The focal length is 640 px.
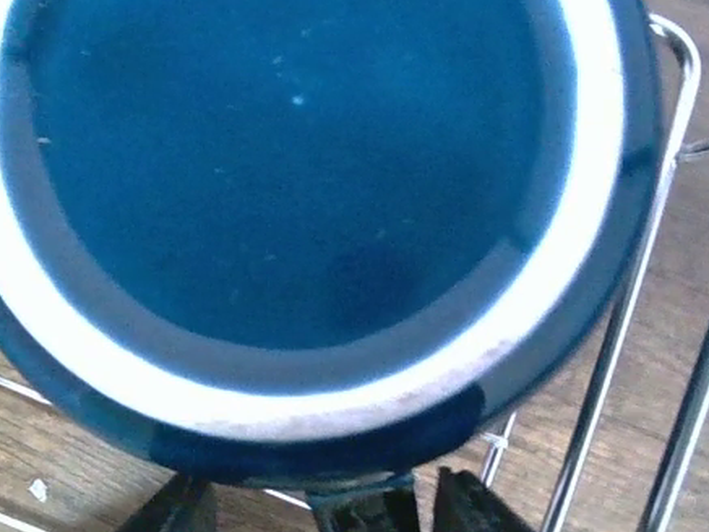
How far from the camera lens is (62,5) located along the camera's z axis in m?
0.07

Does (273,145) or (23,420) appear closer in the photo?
(273,145)

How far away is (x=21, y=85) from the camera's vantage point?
0.218 feet

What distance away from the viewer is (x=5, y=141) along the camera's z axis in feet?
0.21

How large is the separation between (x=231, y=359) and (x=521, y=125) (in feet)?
0.13

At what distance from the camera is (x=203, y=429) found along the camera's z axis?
6.3cm

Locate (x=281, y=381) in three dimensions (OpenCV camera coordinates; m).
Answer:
(-0.007, 0.012, 0.064)

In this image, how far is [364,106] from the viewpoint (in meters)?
0.07

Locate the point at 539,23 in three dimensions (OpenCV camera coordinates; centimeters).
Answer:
(1.9, -2.5, 6.7)

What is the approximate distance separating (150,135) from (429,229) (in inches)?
1.28

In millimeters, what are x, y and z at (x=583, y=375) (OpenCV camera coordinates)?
(62, 30, 176)

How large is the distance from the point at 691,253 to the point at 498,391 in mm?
138

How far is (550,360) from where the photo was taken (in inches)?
2.60

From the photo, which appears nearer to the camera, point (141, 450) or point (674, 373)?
point (141, 450)

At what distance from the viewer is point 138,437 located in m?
0.06

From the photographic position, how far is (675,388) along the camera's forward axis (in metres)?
0.17

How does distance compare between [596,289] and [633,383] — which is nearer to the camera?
[596,289]

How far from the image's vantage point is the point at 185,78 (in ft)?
0.23

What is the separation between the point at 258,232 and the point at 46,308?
0.078 feet

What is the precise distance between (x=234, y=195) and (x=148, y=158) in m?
0.01
